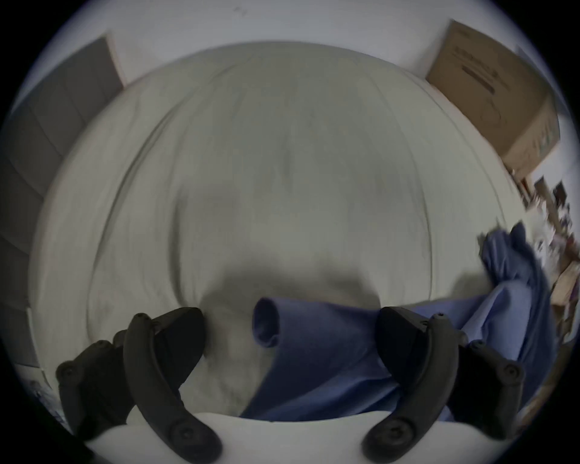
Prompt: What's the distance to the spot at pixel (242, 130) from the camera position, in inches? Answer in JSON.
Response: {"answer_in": 4.3}

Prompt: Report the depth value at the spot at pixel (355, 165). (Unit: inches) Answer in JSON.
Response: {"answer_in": 4.0}

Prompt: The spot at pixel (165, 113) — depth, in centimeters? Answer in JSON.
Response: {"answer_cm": 12.9}

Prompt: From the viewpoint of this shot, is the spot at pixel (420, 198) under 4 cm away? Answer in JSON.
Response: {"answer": false}

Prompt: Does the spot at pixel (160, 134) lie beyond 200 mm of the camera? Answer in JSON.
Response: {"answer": false}

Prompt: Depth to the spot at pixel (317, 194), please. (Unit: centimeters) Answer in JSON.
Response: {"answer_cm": 9.3}

